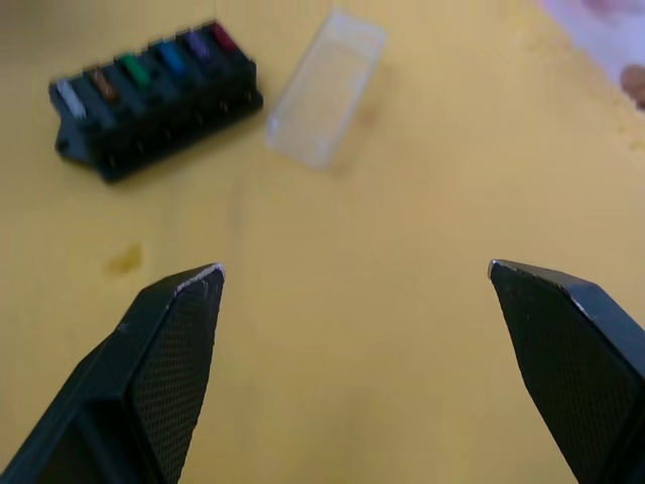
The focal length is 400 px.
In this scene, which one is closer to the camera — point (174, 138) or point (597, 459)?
point (597, 459)

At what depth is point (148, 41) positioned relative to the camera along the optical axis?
22.3 cm

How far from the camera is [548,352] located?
0.077m

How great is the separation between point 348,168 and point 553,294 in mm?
148

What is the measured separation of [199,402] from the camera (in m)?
0.081

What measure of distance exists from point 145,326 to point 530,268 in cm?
8.2

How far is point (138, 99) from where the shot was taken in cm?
18.1

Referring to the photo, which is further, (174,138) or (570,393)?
(174,138)

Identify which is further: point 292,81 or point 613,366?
point 292,81

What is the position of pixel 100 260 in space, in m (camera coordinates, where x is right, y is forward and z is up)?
(-0.099, 0.174, -0.009)

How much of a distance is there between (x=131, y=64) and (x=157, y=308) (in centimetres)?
15.9

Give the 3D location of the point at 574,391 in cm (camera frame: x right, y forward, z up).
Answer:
(4.5, 6.9, -2.7)

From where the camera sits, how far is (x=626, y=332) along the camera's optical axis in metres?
0.063

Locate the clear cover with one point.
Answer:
[325,87]

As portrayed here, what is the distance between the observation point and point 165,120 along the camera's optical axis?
190 millimetres

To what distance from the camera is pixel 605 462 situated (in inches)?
2.46

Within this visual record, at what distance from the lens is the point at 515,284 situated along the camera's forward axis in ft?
0.301

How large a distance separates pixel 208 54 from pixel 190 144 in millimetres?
45
